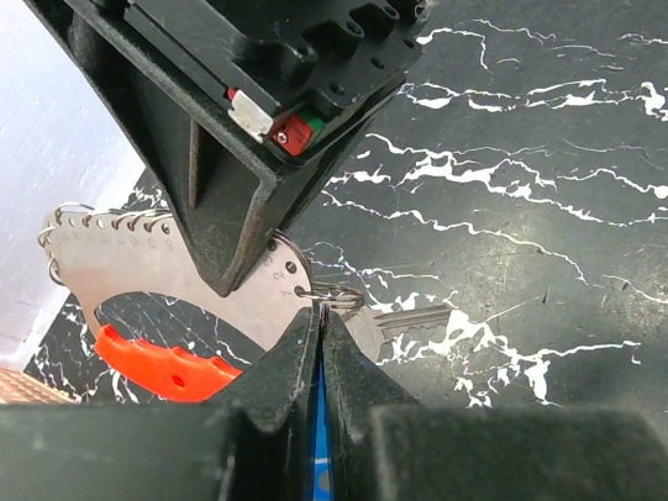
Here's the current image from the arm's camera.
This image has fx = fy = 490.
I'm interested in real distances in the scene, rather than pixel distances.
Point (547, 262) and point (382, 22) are 189 millimetres apart.
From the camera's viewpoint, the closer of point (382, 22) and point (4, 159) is point (382, 22).
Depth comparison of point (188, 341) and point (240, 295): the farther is point (188, 341).
